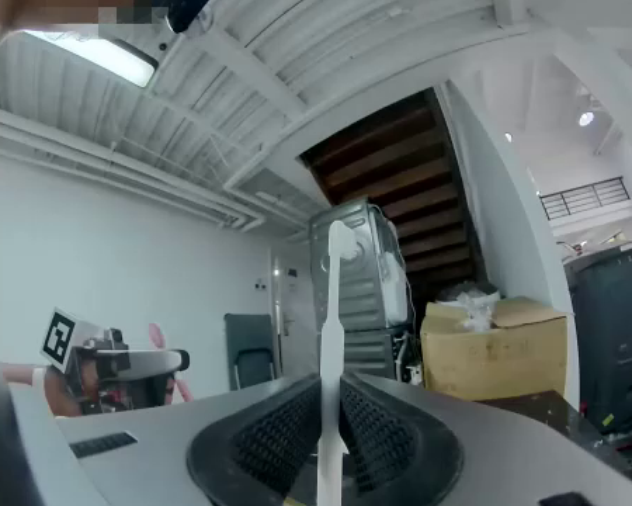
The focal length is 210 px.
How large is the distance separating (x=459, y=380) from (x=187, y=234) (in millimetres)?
2640

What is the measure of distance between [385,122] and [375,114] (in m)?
0.158

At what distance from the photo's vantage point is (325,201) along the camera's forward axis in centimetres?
245.4

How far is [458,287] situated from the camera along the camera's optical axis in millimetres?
1433

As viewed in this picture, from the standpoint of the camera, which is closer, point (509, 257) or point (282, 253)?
point (509, 257)

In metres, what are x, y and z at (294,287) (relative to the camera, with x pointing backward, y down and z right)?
(-3.292, 0.535, -0.345)

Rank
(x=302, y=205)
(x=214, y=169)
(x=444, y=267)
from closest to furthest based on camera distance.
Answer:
1. (x=214, y=169)
2. (x=444, y=267)
3. (x=302, y=205)

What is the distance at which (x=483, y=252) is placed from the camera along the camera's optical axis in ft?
6.811

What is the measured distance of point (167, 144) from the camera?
1.758 metres

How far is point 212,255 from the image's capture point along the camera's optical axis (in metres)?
2.399

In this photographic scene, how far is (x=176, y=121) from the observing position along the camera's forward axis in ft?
5.134

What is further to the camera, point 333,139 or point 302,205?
point 302,205

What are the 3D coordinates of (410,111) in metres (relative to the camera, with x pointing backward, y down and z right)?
(-1.460, -1.163, 0.740)

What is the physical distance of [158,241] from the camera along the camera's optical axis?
194.0 cm

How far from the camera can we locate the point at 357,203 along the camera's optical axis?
135.3 cm

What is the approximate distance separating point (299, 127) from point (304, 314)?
8.537 ft

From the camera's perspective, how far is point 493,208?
4.085 feet

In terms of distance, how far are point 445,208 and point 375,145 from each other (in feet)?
3.200

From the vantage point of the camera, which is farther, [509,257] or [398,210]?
[398,210]

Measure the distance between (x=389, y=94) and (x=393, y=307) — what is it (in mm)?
1455

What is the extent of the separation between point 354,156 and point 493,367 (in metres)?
1.922

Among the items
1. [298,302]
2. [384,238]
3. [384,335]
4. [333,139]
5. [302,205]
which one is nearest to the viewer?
[384,335]

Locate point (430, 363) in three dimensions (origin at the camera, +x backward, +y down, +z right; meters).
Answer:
(-0.684, 0.424, 0.435)
